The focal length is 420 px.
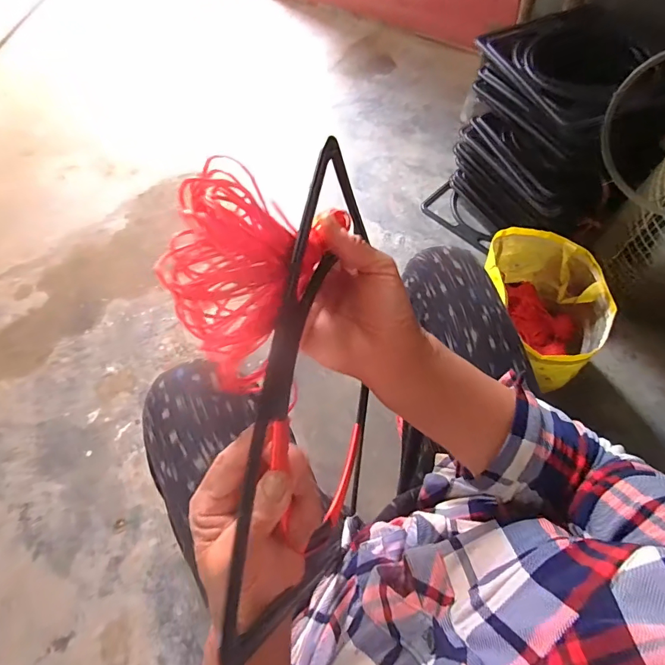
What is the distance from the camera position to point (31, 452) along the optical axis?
1019 mm

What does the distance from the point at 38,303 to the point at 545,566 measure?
133.4 cm

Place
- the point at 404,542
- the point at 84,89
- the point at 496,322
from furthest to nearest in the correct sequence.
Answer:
the point at 84,89 → the point at 496,322 → the point at 404,542

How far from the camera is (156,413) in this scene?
1.730 feet

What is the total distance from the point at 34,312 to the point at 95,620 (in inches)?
30.36

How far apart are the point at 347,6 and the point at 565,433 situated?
5.808 ft

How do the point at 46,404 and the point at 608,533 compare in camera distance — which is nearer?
the point at 608,533

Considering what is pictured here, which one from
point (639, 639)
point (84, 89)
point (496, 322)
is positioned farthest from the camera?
point (84, 89)

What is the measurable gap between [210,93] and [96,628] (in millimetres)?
1643

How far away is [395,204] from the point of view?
111.5 cm

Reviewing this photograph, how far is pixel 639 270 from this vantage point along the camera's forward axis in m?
0.760

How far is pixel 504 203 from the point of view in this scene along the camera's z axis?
94.4 centimetres

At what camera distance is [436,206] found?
1.128m

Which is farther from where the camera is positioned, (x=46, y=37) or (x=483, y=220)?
(x=46, y=37)

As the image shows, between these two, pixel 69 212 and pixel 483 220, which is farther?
pixel 69 212

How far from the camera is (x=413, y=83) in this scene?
1389mm

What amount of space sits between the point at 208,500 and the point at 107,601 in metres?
0.776

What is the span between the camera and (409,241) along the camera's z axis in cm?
108.3

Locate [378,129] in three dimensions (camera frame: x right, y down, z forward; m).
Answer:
(0.148, -0.644, 1.246)

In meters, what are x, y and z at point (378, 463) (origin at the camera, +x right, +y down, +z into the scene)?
(0.097, 0.255, 0.846)

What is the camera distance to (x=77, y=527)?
924 millimetres

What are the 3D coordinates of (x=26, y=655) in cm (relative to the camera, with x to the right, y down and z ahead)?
(-53.0, 56.1, 84.6)

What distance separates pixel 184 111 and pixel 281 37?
19.81 inches
